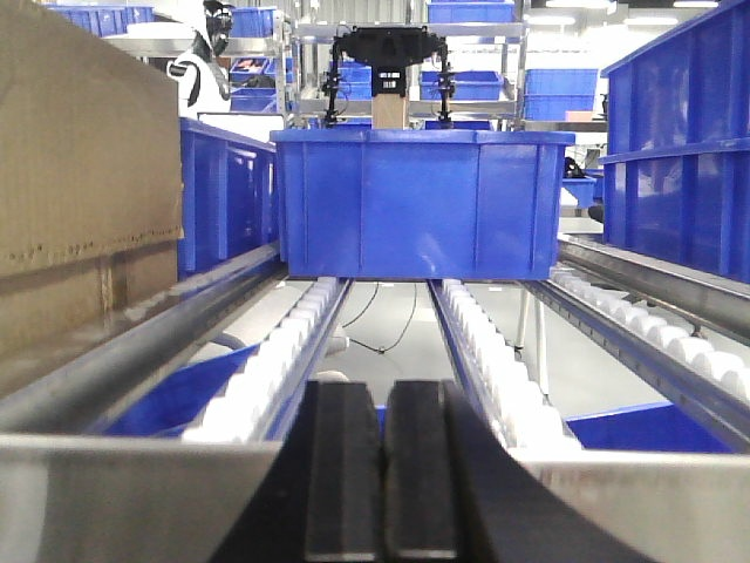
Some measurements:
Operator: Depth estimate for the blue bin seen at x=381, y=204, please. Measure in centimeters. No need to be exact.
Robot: Its depth is about 66 centimetres.
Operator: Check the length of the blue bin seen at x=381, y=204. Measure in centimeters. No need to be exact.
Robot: I'd put the blue bin seen at x=381, y=204 at 33 centimetres.
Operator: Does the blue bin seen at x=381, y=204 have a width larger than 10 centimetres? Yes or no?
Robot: yes
